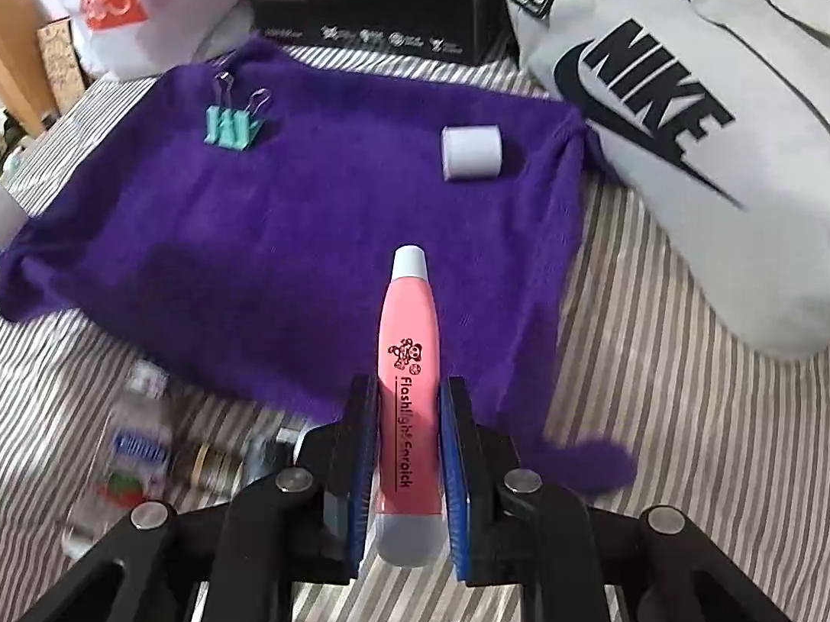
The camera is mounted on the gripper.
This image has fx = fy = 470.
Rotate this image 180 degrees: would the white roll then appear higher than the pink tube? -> No
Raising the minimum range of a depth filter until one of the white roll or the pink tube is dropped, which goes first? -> The pink tube
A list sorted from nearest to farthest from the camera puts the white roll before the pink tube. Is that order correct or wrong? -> Wrong
